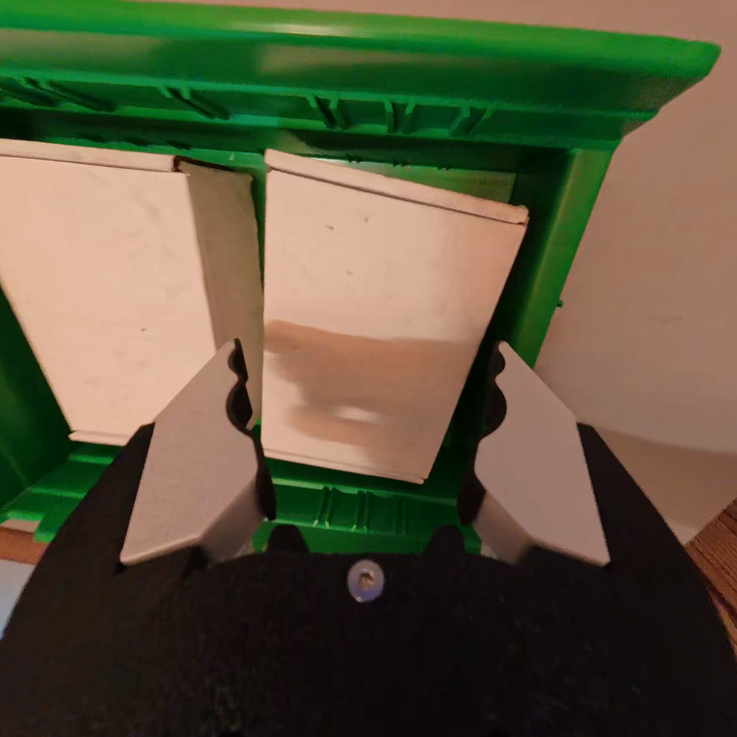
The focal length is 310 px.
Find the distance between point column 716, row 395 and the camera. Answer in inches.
8.1 in
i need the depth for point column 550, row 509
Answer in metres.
0.065 m
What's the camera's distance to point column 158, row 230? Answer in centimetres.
13.4 cm
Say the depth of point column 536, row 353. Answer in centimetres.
15.2 cm
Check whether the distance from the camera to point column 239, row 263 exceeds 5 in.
Yes
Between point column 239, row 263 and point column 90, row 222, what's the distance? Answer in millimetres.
61 mm
